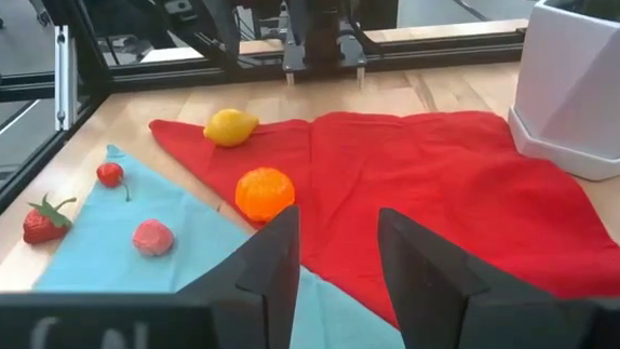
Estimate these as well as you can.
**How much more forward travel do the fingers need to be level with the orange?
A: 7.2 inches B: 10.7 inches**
A

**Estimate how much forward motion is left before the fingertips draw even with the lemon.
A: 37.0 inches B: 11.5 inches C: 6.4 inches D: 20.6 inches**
B

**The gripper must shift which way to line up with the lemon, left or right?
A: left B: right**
A

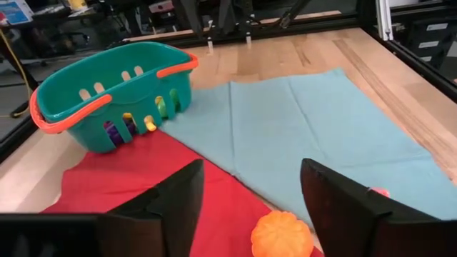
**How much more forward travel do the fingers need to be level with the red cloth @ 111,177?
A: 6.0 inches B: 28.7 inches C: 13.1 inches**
A

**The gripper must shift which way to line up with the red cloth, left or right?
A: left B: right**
A

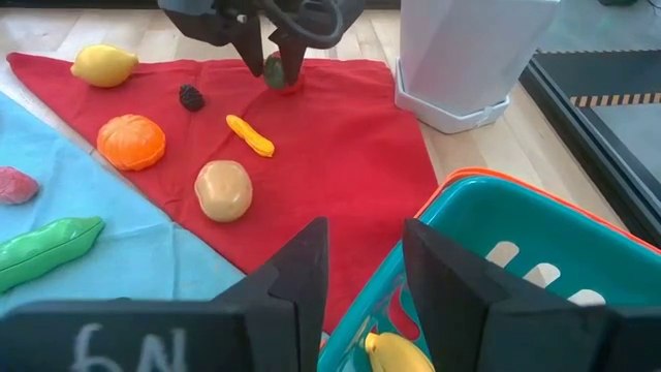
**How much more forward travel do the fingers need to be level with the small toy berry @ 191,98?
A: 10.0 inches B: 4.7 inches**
A

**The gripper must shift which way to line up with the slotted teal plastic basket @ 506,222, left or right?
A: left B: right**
B

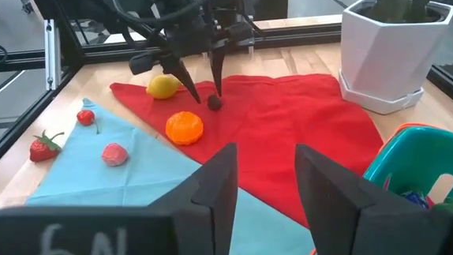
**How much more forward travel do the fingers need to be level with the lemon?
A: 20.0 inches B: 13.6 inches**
B

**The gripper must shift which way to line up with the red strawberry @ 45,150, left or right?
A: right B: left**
B

